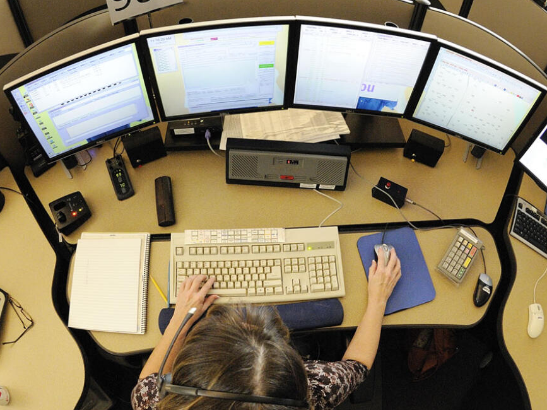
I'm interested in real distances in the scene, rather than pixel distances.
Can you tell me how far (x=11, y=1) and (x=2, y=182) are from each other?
4.19 ft

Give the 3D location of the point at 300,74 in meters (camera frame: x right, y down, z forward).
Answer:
(0.10, -0.47, 1.67)

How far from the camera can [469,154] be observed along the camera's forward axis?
1855 millimetres

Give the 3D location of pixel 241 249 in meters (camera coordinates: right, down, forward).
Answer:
(-0.11, 0.14, 1.55)

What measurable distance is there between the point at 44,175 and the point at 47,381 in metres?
0.77

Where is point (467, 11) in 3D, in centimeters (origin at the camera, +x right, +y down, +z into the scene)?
(103, -103, 249)

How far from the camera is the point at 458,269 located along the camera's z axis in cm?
154

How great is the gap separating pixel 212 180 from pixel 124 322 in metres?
0.61

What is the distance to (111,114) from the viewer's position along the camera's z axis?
5.29 feet

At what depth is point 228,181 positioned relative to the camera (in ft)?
5.75

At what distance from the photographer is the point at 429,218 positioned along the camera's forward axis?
169 cm

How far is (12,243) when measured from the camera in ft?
5.26

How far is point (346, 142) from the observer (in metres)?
1.84

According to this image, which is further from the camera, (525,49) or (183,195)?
(525,49)

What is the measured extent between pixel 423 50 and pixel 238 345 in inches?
44.0

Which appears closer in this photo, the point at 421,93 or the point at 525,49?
the point at 421,93

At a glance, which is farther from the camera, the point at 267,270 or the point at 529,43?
the point at 529,43

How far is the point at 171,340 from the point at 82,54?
89 cm

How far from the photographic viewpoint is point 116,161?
174cm

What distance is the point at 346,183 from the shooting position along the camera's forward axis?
176 centimetres

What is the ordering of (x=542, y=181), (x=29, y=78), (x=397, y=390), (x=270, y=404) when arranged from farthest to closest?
(x=397, y=390)
(x=542, y=181)
(x=29, y=78)
(x=270, y=404)

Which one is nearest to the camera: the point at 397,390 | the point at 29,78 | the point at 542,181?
the point at 29,78

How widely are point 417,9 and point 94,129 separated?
1.35 metres
